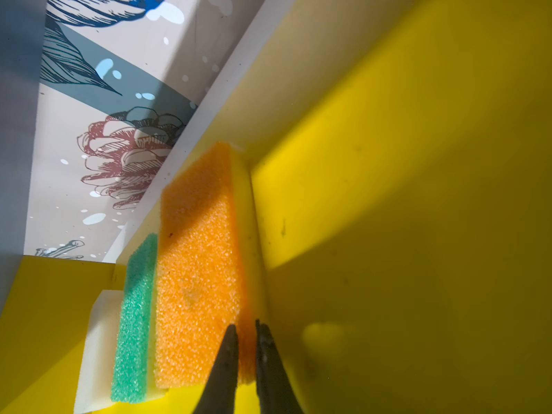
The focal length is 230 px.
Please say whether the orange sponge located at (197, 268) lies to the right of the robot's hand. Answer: no
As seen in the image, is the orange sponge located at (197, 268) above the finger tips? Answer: yes
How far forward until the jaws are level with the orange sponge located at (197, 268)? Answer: 3.6cm
